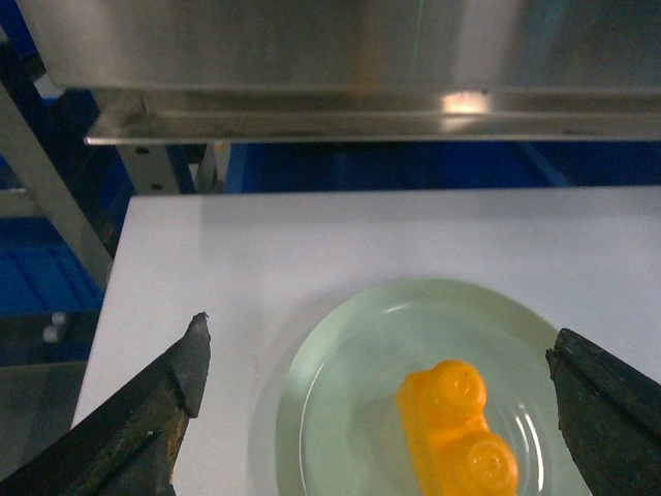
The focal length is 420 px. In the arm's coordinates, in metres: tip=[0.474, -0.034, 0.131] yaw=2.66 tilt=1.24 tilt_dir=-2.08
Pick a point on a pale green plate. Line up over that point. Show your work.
Pale green plate: at (341, 444)
Going straight down, the gripper lands at: (343, 483)
Gap right in the picture ≈ -0.001 m
Gap up in the picture ≈ 0.017 m
Picture right, in the arm's axes = (cos(yaw), sin(yaw)) = (cos(2.66), sin(2.66)) = (-0.886, 0.463)
Picture up, in the arm's axes = (-sin(yaw), cos(yaw)) = (-0.463, -0.886)
Move = gap right · picture right + gap up · picture up = -0.001 · (-0.886, 0.463) + 0.017 · (-0.463, -0.886) = (-0.007, -0.016) m
New position = tip + move = (0.474, -0.034) + (-0.007, -0.016) = (0.467, -0.050) m
Length of the move = √((-0.007)² + (-0.016)²) = 0.017 m
Lined up to begin with (within 0.02 m)? 0.017 < 0.02, so yes
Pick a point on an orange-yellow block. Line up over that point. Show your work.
Orange-yellow block: at (460, 459)
Going straight down, the gripper lands at: (343, 483)
Gap right in the picture ≈ 0.044 m
Gap up in the picture ≈ -0.003 m
Picture right, in the arm's axes = (cos(yaw), sin(yaw)) = (cos(2.66), sin(2.66)) = (-0.886, 0.463)
Picture up, in the arm's axes = (-sin(yaw), cos(yaw)) = (-0.463, -0.886)
Move = gap right · picture right + gap up · picture up = 0.044 · (-0.886, 0.463) + (-0.003) · (-0.463, -0.886) = (-0.038, 0.023) m
New position = tip + move = (0.474, -0.034) + (-0.038, 0.023) = (0.436, -0.011) m
Length of the move = √((-0.038)² + 0.023²) = 0.044 m
Lined up to begin with (within 0.02 m)? 0.044 ≥ 0.02, so no
